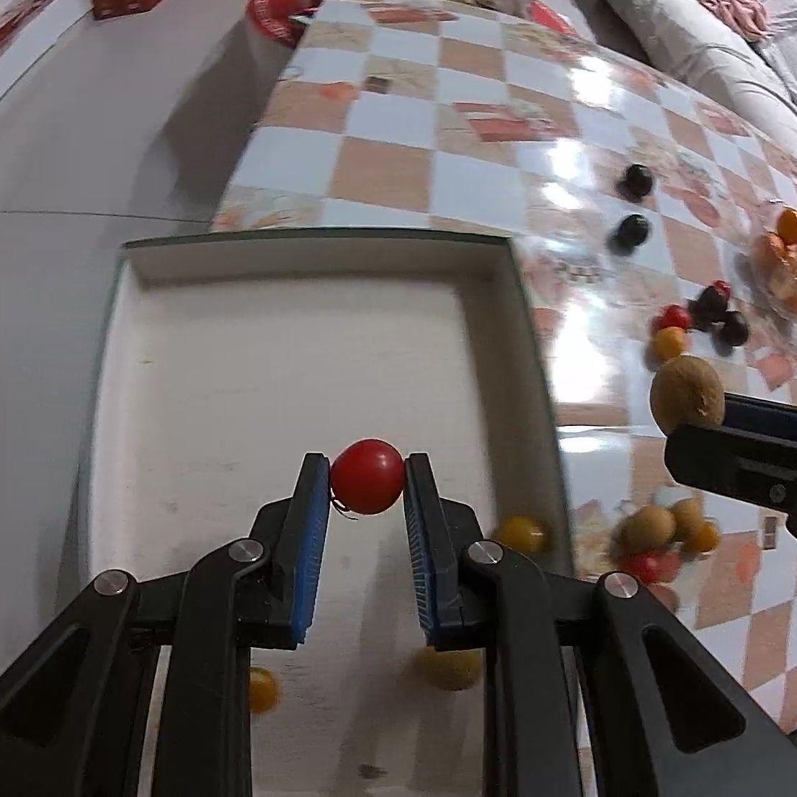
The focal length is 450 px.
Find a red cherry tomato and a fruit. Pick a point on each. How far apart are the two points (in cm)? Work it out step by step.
Red cherry tomato: pixel (367, 475), depth ≈ 11.2 cm
Fruit: pixel (687, 398), depth ≈ 10.4 cm
Offset in the image plane ≈ 9.4 cm
Depth offset = 11.2 - 10.4 = 0.8 cm
Straight-line distance = √(offset in the image plane² + depth offset²) = √(9.4² + 0.8²) = 9.4 cm
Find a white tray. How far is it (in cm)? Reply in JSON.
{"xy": [290, 321], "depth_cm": 22.9}
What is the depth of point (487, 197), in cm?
27.9
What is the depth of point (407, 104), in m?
0.311
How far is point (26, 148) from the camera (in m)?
0.990
